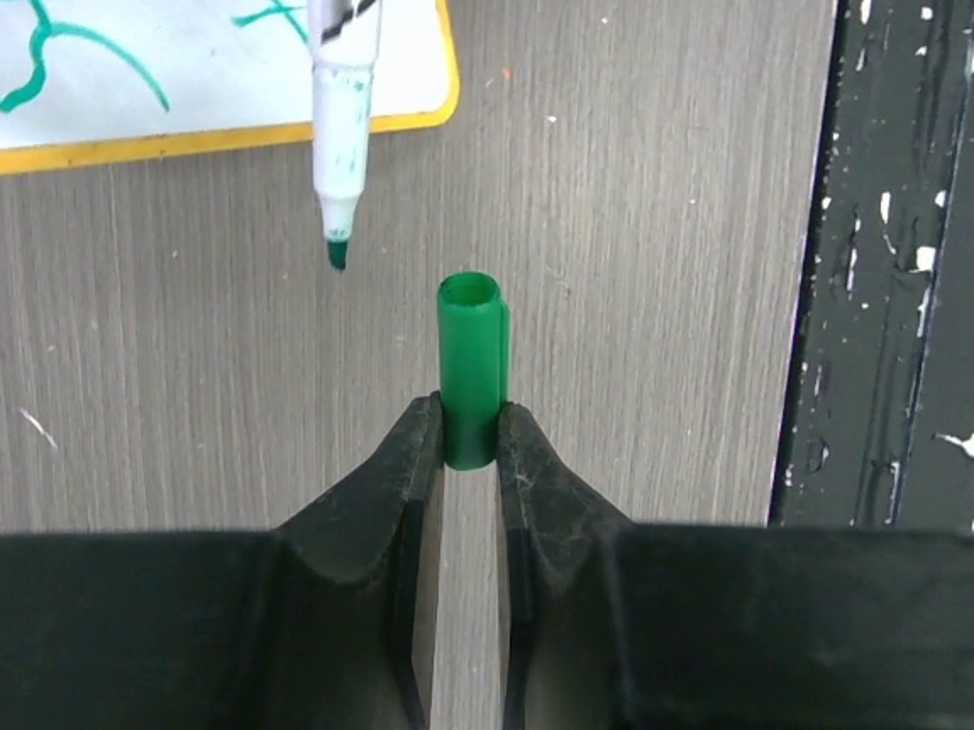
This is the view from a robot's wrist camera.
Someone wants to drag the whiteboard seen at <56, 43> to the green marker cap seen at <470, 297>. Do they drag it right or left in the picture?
right
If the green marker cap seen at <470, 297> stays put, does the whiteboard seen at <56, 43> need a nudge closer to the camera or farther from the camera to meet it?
closer
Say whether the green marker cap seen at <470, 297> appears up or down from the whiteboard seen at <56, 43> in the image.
down
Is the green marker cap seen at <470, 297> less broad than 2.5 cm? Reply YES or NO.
YES
